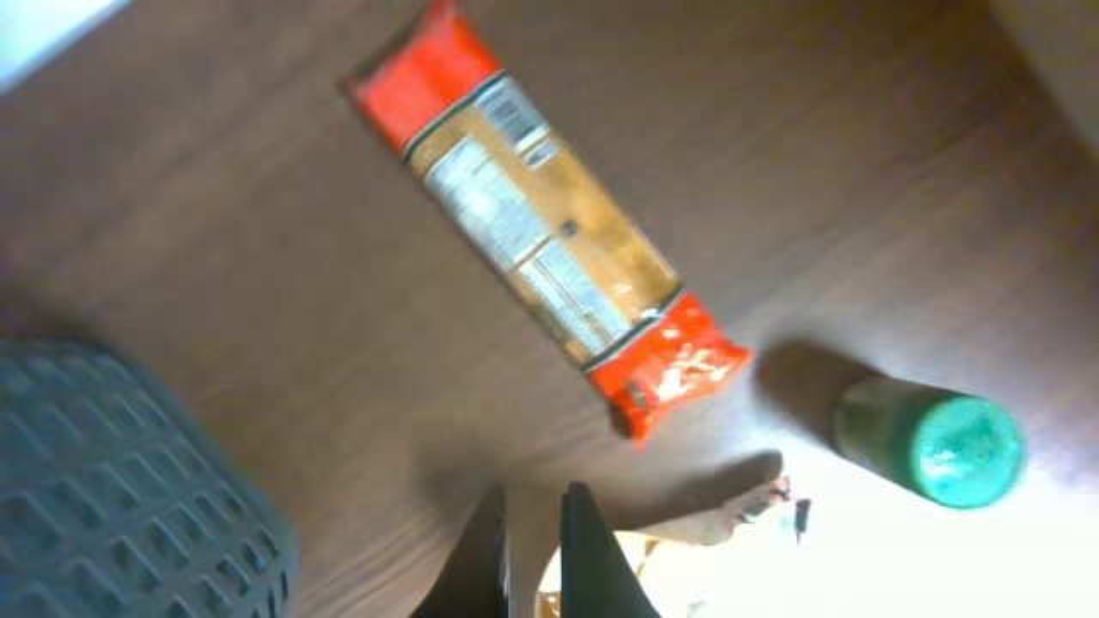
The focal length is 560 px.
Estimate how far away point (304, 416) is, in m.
0.377
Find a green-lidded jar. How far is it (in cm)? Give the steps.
Location: (924, 435)
Opposite edges: (916, 491), (942, 388)
Apparent span = √((942 - 916)² + (491 - 388)²) = 106 px
Real span ≈ 6.1 cm
Depth = focal length · real span / apparent span = 560 · 6.1 / 106 = 32.2 cm
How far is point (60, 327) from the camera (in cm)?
36.9
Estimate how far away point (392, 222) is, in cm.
37.7
